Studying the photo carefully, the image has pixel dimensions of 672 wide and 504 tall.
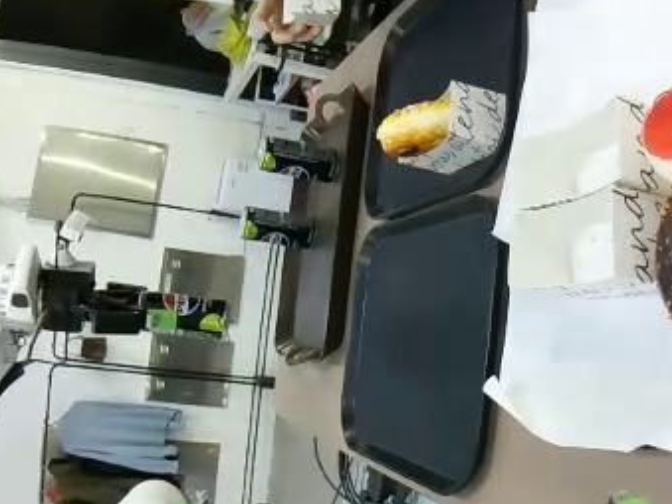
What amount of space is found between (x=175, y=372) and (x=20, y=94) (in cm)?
189.4

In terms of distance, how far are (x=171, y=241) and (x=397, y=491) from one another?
10.976 feet

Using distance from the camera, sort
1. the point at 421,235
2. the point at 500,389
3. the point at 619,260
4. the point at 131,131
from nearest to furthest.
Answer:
the point at 619,260, the point at 500,389, the point at 421,235, the point at 131,131

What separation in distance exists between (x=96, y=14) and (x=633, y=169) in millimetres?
4295

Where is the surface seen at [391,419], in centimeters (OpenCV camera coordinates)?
(5.2, 15.9, 67.2)

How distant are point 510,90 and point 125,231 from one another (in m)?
3.776

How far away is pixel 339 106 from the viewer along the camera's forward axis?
0.889 meters

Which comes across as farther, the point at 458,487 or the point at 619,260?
the point at 458,487

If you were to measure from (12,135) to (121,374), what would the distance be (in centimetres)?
154.5

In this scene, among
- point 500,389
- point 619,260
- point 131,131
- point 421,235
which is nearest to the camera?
point 619,260

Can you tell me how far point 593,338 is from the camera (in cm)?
40.3

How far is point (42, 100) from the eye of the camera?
4.002 metres

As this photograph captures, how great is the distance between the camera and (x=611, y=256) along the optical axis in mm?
344

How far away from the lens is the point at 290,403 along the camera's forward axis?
3.398 feet

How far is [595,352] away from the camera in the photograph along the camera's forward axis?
398mm

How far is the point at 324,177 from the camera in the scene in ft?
2.972

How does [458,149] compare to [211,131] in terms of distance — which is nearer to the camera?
[458,149]

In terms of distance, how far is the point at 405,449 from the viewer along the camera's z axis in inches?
25.22

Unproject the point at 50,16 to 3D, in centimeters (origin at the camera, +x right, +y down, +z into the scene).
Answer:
(-172.9, -144.5, 402.2)

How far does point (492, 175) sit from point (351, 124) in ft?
0.955

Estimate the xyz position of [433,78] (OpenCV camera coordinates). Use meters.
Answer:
(0.090, -0.164, 0.665)

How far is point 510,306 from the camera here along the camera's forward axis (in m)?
0.482

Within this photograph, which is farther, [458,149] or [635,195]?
[458,149]
